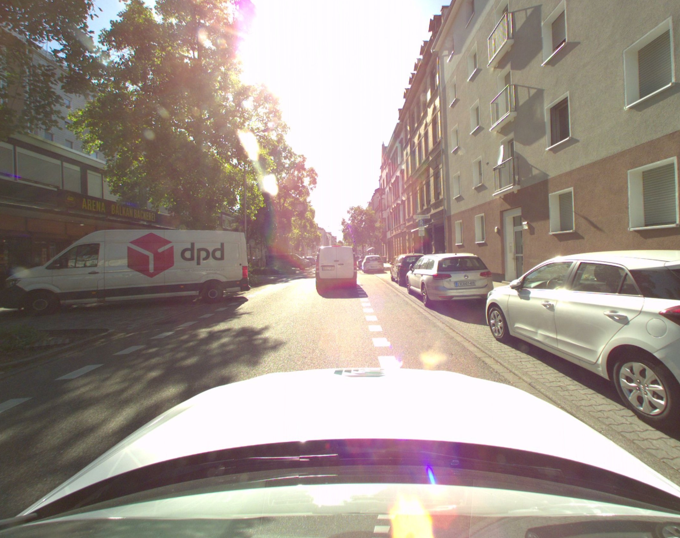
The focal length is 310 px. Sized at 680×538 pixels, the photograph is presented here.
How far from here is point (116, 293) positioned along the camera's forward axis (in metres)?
10.1

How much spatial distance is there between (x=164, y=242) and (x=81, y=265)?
2.51m

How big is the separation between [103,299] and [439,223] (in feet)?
63.8

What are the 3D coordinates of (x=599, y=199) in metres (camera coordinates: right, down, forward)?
(6.93, -1.82, 7.82)

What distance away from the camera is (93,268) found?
9794 mm

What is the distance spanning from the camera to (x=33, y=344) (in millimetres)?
6004

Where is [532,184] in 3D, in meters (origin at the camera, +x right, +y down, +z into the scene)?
(6.95, -3.00, 10.63)

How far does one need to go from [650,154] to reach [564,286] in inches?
222

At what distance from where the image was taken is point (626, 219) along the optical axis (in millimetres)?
7074

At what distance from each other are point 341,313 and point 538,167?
8586mm

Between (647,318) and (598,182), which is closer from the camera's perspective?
(647,318)

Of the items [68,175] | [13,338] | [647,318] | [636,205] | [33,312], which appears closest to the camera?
[647,318]

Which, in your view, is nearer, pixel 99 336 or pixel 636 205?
pixel 99 336

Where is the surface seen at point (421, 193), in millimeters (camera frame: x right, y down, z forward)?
(7516, -6835, 27477)

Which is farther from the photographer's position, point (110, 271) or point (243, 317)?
point (110, 271)

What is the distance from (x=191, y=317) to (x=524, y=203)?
11768 millimetres

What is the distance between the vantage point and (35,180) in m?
15.0

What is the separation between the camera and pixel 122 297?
33.3ft

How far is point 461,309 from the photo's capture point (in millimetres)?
8102

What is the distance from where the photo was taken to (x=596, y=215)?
7970 millimetres

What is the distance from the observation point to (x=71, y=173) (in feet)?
55.5

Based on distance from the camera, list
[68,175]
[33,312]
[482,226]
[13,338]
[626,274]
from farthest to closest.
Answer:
[68,175] → [482,226] → [33,312] → [13,338] → [626,274]

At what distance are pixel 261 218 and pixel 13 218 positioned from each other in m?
16.0
